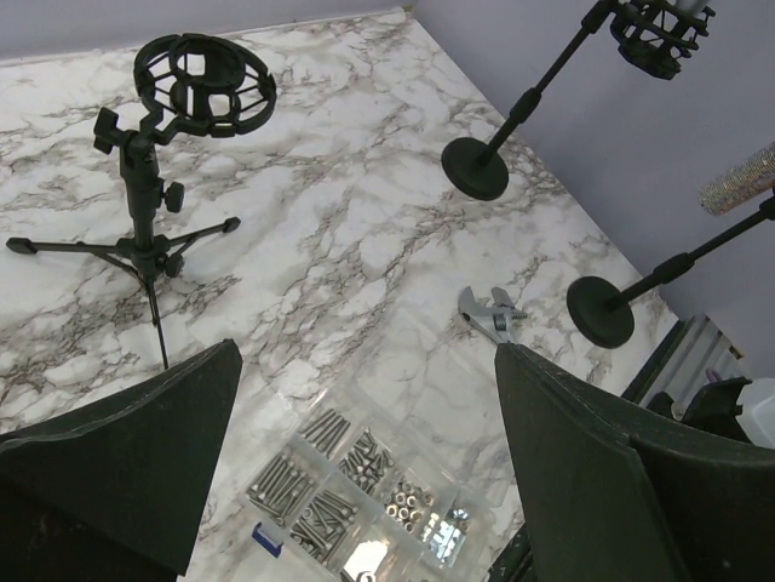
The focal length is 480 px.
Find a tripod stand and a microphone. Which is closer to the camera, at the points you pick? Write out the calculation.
Tripod stand: pixel (227, 61), depth ≈ 34.9 cm
Microphone: pixel (752, 178), depth ≈ 48.3 cm
Compare the depths: 34.9 < 48.3
Closer: tripod stand
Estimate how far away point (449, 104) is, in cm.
76.9
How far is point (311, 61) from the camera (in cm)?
68.5
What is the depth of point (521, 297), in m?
0.63
